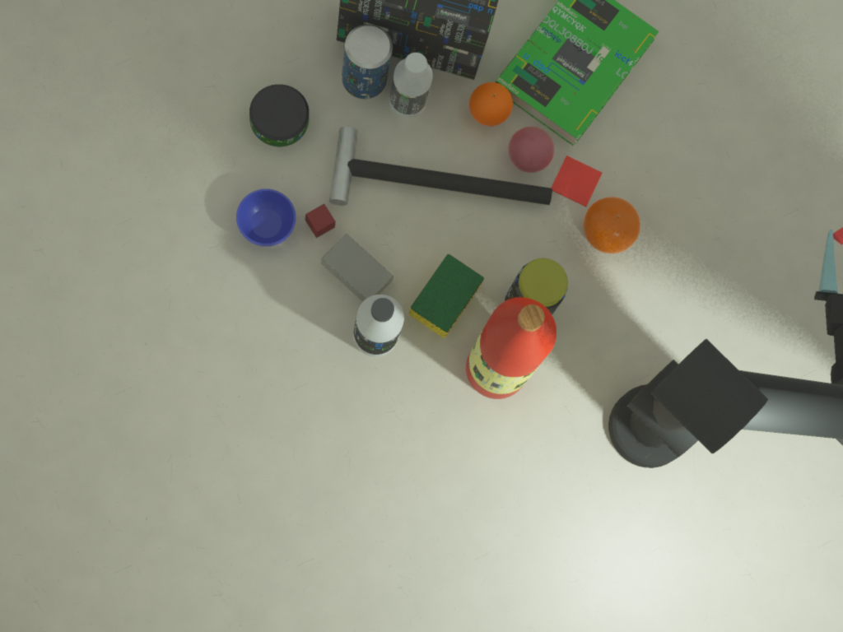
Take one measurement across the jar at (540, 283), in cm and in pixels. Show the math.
Physical size ≈ 7.0 cm
Edge pixels: (516, 276), (567, 291)
Size in pixels = √((567 - 516)² + (291 - 276)²) = 53 px
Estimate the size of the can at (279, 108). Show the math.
Physical size ≈ 9.0 cm
Edge pixels: (279, 84), (279, 146)
Size in pixels = 146 - 84 = 62 px
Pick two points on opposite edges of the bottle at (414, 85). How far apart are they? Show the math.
Physical size ≈ 5.2 cm
Edge pixels: (393, 81), (429, 89)
Size in pixels = √((429 - 393)² + (89 - 81)²) = 37 px
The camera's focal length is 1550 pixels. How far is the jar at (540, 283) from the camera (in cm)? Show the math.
Distance from the camera = focal length · physical size / size in pixels = 1550 · 7.0 / 53 = 204.7 cm
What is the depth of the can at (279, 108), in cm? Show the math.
Distance from the camera = focal length · physical size / size in pixels = 1550 · 9.0 / 62 = 225.0 cm
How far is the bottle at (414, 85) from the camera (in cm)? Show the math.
Distance from the camera = focal length · physical size / size in pixels = 1550 · 5.2 / 37 = 217.8 cm
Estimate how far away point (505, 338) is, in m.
1.925
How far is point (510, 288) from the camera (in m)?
2.145
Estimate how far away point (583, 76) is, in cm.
226.5
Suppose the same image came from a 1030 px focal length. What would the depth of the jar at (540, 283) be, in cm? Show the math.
Distance from the camera = focal length · physical size / size in pixels = 1030 · 7.0 / 53 = 136.0 cm
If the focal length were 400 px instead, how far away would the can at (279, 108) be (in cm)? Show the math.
Distance from the camera = focal length · physical size / size in pixels = 400 · 9.0 / 62 = 58.1 cm
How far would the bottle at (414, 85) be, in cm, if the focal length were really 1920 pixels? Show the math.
Distance from the camera = focal length · physical size / size in pixels = 1920 · 5.2 / 37 = 269.8 cm
